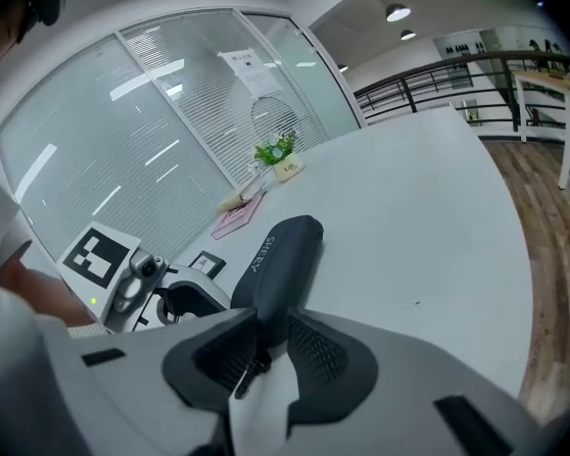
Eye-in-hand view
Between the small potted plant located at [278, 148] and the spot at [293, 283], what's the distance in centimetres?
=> The small potted plant located at [278, 148] and the spot at [293, 283] are 49.7 centimeters apart.
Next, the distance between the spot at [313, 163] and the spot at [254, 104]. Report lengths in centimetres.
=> Going straight from the spot at [313, 163] to the spot at [254, 104] covers 79.3 centimeters.
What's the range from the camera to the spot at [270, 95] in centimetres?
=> From the look of it, the spot at [270, 95] is 99.7 centimeters from the camera.
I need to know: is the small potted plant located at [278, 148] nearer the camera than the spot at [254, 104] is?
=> yes
